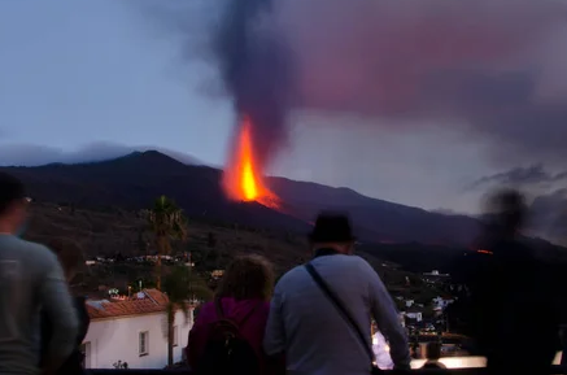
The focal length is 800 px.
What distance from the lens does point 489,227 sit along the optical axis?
15.1ft

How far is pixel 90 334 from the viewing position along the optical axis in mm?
5636

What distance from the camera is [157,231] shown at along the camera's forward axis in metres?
63.6

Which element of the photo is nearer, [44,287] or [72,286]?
[44,287]

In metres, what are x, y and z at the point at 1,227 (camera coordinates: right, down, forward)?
(-1.36, 0.19, 3.93)

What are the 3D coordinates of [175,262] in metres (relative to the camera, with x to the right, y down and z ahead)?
(-8.65, 6.05, 65.06)

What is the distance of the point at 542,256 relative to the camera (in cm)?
446

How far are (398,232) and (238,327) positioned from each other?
12674mm

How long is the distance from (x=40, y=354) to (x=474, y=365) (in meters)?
2.51

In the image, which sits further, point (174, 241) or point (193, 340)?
point (174, 241)

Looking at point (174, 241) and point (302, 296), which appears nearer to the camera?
point (302, 296)

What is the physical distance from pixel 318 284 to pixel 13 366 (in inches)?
62.6

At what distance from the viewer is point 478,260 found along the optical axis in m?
4.56

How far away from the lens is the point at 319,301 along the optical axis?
14.3 ft

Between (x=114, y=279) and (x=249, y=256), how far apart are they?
58.6 meters

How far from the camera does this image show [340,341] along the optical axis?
14.2 ft

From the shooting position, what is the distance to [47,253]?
386cm

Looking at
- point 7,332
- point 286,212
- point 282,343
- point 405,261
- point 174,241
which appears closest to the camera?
point 7,332

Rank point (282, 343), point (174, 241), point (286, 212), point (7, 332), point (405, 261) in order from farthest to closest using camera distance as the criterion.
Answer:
point (174, 241), point (286, 212), point (405, 261), point (282, 343), point (7, 332)

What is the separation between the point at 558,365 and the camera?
4638mm

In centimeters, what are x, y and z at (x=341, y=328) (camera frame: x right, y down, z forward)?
(31, 76, 431)

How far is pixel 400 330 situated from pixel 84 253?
1899 mm

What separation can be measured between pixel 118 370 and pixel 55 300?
5.35ft
